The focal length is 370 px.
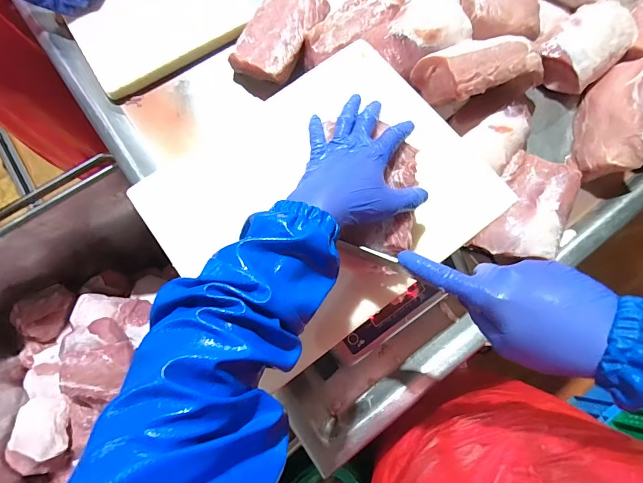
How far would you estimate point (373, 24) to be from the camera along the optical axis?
2.016 ft

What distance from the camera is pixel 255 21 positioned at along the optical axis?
2.085ft

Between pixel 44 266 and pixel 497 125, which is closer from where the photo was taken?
pixel 497 125

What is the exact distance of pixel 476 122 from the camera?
555 mm

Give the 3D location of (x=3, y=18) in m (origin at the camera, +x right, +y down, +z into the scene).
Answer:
(-0.578, -0.407, 0.710)

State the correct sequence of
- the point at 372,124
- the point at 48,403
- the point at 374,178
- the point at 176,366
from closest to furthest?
the point at 176,366 < the point at 374,178 < the point at 372,124 < the point at 48,403

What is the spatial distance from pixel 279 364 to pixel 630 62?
724 mm

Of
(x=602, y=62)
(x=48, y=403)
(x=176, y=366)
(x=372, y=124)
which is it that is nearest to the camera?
(x=176, y=366)

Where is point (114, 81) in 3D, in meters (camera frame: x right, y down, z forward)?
(-0.348, -0.270, 0.646)

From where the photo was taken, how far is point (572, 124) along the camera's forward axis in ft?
2.00

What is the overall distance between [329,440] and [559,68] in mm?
671

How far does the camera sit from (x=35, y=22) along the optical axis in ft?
2.26

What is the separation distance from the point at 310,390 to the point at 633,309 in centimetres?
38.9

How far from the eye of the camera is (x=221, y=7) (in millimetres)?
685

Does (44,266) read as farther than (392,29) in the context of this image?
Yes

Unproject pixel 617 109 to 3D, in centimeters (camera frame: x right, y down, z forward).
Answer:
(44.9, -20.0, 53.2)

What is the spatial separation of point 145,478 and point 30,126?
102.7 centimetres

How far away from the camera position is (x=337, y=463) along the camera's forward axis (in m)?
0.47

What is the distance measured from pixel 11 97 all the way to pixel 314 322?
88.5 cm

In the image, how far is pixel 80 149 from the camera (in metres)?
1.00

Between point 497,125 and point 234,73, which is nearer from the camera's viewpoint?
point 497,125

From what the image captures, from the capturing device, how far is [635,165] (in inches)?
20.09

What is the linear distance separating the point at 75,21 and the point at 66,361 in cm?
68.9
